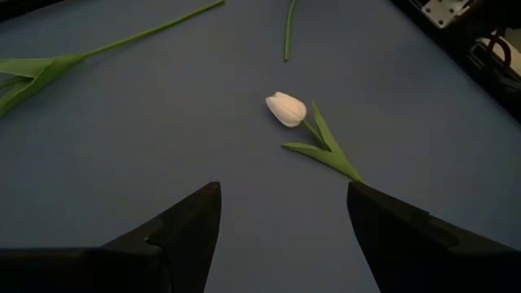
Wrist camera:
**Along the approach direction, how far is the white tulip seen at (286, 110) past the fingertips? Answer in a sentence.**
Counting only the direction the gripper points, the white tulip seen at (286, 110) is ahead of the jaw tips by 20.1 cm.

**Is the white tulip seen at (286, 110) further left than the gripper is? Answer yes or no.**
no

